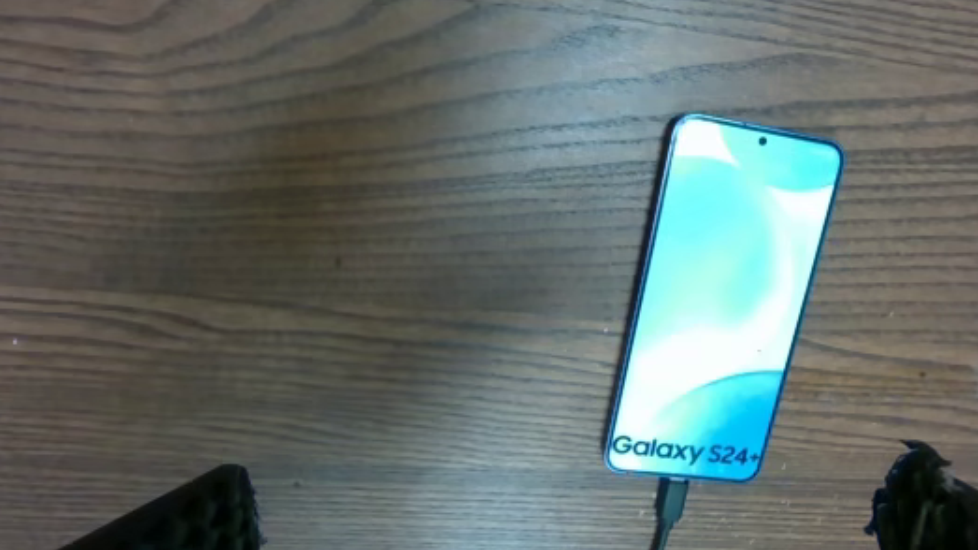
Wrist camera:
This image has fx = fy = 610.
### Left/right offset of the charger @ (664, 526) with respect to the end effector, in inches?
right 2.1

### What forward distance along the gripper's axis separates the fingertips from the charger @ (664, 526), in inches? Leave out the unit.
5.4

